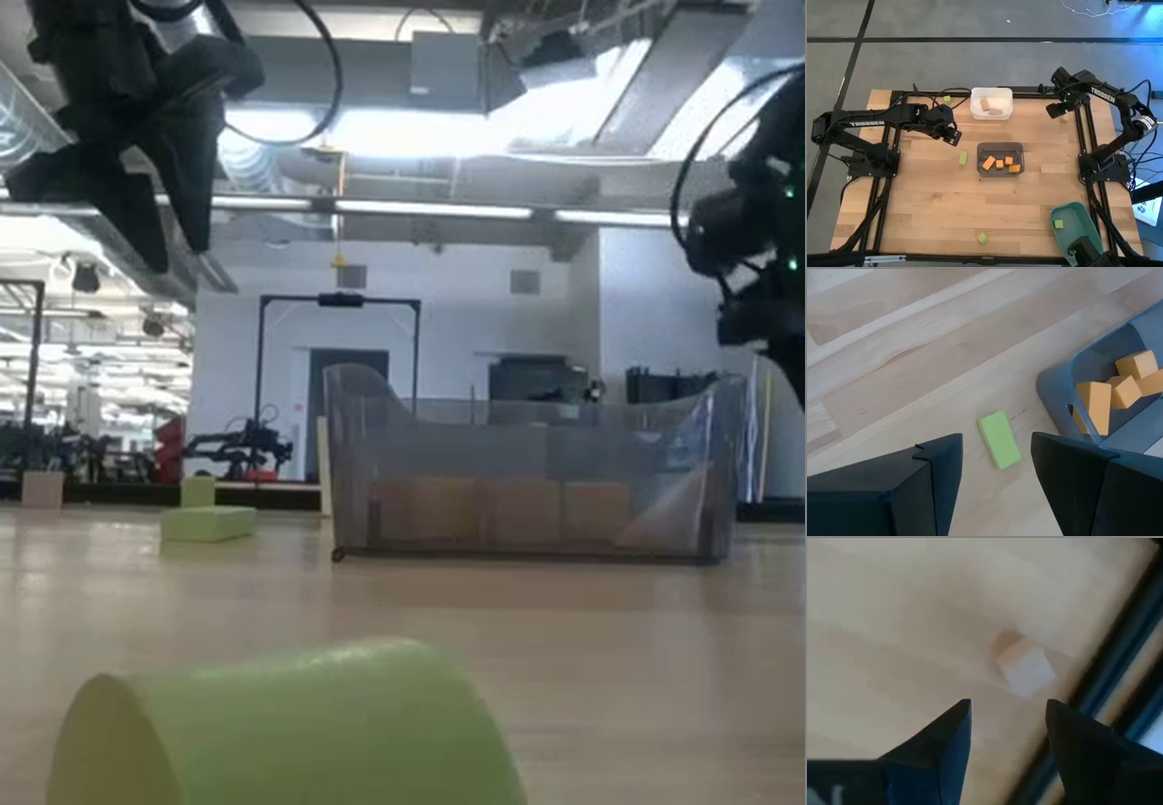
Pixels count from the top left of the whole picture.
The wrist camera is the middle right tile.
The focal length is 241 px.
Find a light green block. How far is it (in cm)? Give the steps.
Position in the image: (998, 441)
Endpoints: (990, 414), (1009, 466)
Apparent size = √((1009 - 990)² + (466 - 414)²) = 55 px
Real size ≈ 6.2 cm
Distance = focal length · real size / apparent size = 241 · 6.2 / 55 = 27.2 cm
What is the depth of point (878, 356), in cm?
24.9
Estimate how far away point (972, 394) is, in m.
0.275
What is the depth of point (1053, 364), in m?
0.304
